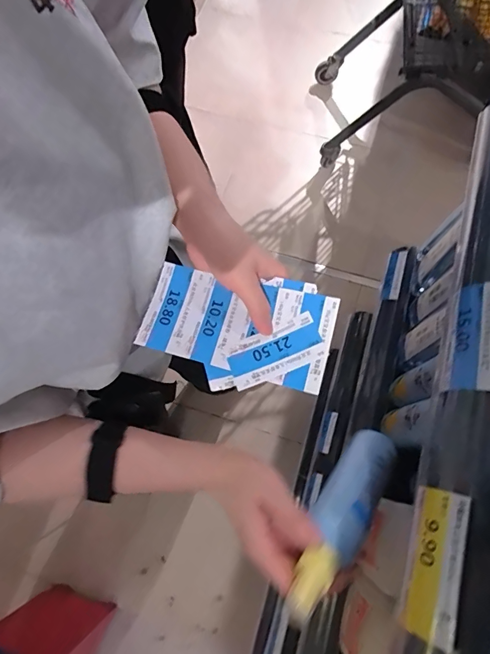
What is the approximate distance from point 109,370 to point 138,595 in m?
1.114

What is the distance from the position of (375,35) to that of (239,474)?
6.942ft

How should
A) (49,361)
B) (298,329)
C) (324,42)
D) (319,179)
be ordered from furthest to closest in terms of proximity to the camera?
(324,42) > (319,179) > (298,329) > (49,361)

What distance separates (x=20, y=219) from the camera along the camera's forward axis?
0.227 meters

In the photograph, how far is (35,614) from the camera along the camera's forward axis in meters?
0.960

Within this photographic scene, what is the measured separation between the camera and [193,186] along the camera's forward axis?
32.6cm

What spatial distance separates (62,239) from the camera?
25.1 centimetres

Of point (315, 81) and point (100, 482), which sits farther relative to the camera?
point (315, 81)

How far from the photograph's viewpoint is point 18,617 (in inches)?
36.62

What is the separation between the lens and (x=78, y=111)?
0.241 metres

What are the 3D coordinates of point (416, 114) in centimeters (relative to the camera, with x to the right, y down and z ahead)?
(74.0, -91.5, 173.2)

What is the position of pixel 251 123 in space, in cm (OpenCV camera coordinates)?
(2.7, -87.9, 173.7)

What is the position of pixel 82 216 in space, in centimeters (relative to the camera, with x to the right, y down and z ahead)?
(-10.5, -7.1, 26.0)

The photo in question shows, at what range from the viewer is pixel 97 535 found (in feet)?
4.063

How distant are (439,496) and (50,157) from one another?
308mm

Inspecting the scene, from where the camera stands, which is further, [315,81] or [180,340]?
[315,81]

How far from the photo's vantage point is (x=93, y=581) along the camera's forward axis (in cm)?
117.5

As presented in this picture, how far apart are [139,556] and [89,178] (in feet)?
4.097

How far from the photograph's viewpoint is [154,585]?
115.9cm

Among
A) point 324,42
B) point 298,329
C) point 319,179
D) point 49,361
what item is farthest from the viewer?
point 324,42

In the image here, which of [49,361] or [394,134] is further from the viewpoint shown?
[394,134]

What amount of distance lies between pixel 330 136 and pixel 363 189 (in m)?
0.261

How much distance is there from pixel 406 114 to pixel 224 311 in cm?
181.0
